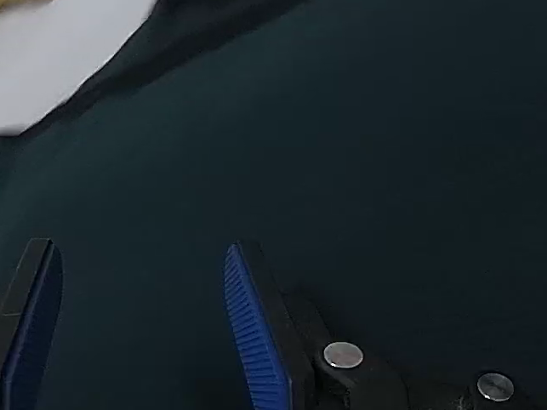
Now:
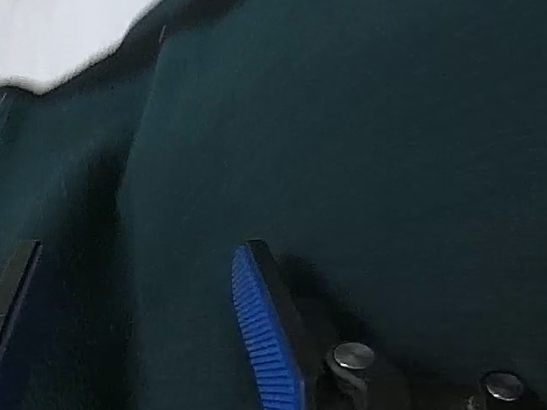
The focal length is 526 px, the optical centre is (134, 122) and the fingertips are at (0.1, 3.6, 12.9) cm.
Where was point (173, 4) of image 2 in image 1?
[106, 75]
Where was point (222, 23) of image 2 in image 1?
[141, 92]
